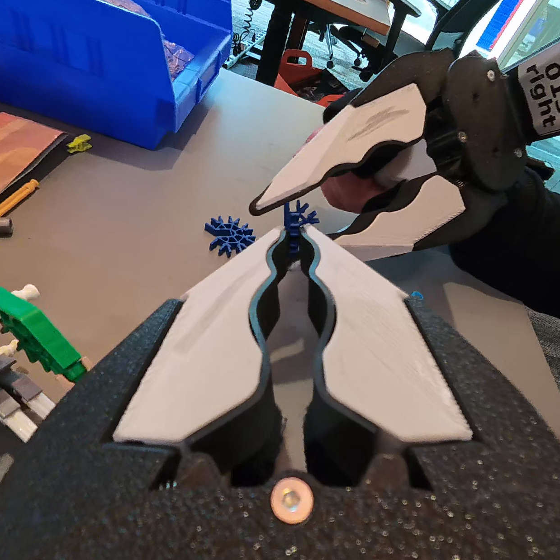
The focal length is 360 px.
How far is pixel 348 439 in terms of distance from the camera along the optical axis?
7.1 centimetres

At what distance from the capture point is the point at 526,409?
0.216 feet

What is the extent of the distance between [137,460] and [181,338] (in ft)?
0.092

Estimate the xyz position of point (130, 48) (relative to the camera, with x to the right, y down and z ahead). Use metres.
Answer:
(-0.099, -0.156, 0.245)

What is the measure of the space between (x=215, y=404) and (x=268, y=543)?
0.027m

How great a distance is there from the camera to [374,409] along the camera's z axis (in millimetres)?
68

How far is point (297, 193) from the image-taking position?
0.493 ft

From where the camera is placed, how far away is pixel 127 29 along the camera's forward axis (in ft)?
0.772

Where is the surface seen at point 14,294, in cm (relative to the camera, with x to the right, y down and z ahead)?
(-8.9, 0.5, 12.8)

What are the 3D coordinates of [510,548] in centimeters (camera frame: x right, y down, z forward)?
(3.0, 3.4, 4.6)

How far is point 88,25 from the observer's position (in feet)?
0.780

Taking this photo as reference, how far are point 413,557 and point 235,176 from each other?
31.2cm

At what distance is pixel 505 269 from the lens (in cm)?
30.8

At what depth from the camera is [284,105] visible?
0.444m

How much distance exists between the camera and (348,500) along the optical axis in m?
0.052

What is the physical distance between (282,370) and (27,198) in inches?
7.86
